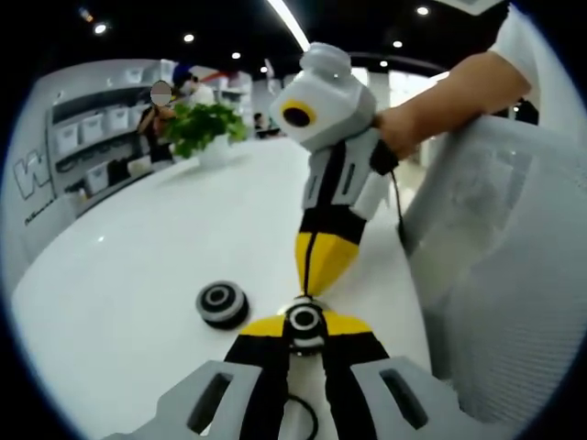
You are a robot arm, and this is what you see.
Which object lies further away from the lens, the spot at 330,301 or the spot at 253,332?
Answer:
The spot at 330,301
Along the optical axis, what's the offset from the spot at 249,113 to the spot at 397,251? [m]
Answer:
-3.630m
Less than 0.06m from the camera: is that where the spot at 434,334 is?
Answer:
No
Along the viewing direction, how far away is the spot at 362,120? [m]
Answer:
0.123m
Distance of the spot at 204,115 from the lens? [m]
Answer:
0.581m
